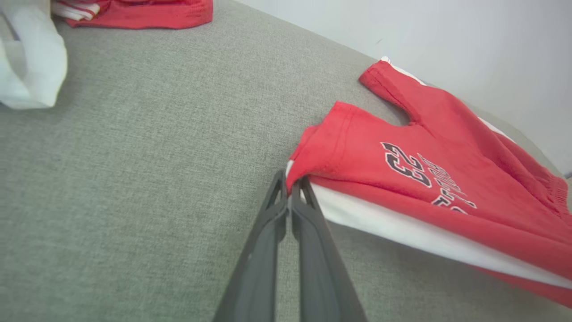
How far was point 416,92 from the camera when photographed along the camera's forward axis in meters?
0.29

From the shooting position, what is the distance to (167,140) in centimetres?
14.0

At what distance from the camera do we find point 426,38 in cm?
55.0

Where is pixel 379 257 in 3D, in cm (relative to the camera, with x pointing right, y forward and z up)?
(6.6, 15.3, -6.2)

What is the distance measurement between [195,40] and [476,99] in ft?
2.82

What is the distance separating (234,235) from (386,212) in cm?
9.1

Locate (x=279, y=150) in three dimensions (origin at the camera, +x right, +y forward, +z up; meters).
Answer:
(-0.006, 0.167, 0.015)

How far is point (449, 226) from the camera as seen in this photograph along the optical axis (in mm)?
127

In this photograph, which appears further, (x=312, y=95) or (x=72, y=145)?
(x=312, y=95)

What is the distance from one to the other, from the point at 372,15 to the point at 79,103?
614 mm

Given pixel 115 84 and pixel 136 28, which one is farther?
pixel 136 28

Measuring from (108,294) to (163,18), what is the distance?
239 millimetres

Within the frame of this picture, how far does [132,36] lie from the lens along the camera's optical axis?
0.18 meters

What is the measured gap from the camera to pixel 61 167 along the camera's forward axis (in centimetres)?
11.2

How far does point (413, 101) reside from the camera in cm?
27.3

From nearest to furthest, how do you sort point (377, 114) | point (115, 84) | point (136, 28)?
point (115, 84)
point (136, 28)
point (377, 114)

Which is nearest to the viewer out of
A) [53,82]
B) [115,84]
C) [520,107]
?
[53,82]

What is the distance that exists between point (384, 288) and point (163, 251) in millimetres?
142

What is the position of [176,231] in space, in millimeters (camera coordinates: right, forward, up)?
(-62, 118, -34)

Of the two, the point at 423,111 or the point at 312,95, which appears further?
the point at 423,111

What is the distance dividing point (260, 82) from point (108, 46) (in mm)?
128

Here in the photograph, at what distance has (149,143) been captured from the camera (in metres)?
0.14

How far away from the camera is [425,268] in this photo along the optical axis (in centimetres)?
16.3
